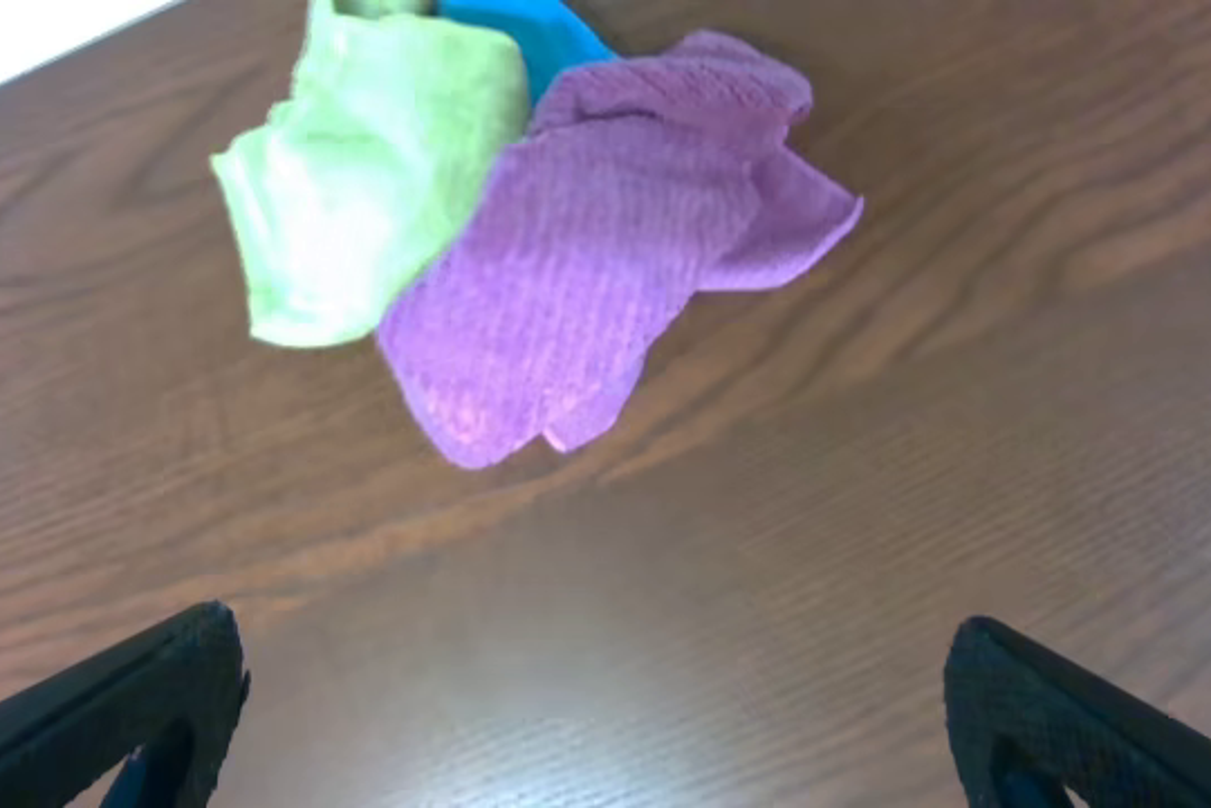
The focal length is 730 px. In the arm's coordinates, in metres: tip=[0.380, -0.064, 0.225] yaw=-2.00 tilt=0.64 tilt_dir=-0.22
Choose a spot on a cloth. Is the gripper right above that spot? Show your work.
Cloth: pixel (655, 203)
Going straight down, the gripper lands at: (668, 580)
Error right in the picture ~ 0.001 m
Error up in the picture ~ 0.138 m
Picture right, in the arm's axes = (cos(yaw), sin(yaw)) = (cos(-2.00), sin(-2.00)) = (-0.416, -0.909)
Picture up, in the arm's axes = (-sin(yaw), cos(yaw)) = (0.909, -0.416)
Move = error right * picture right + error up * picture up = 0.001 * (-0.416, -0.909) + 0.138 * (0.909, -0.416) = (0.125, -0.058) m
New position = tip + move = (0.380, -0.064) + (0.125, -0.058) = (0.505, -0.122) m
Length of the move = sqrt(0.125**2 + (-0.058)**2) = 0.138 m
Lined up (within 0.02 m)? 0.138 >= 0.02, so no
